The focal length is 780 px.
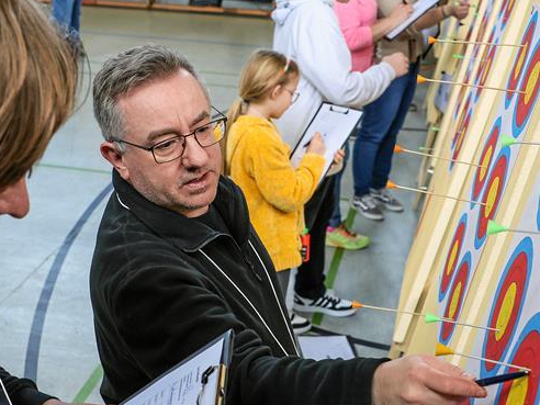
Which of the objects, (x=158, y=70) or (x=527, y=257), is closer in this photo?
(x=527, y=257)

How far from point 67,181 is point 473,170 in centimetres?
349

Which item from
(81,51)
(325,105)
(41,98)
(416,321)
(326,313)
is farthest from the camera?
(326,313)

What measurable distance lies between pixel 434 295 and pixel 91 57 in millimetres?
6688

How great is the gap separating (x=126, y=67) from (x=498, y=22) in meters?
1.49

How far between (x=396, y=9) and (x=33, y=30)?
3407mm

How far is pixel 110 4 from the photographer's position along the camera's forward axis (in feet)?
36.7

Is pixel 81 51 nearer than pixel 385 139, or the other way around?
pixel 81 51

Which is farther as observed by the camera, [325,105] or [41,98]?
[325,105]

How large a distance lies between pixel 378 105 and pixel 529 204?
3174 millimetres

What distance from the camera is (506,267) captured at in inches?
44.9

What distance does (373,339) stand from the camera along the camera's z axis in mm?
3277

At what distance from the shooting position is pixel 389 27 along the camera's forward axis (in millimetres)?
3817

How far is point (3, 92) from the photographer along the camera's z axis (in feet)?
2.41

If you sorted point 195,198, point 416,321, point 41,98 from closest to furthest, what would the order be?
point 41,98 < point 195,198 < point 416,321

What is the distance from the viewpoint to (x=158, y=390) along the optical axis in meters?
1.02

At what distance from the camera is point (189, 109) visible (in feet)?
4.81

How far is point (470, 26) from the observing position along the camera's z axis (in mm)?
3841

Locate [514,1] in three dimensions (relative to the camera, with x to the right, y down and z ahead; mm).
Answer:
(716, -584, 2358)

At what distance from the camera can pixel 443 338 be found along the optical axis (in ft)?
4.73

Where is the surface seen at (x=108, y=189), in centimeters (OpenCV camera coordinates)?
(-101, -8, 495)

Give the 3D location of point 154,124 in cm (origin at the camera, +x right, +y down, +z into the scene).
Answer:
(-21, -14, 143)

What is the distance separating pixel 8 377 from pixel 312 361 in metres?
0.51
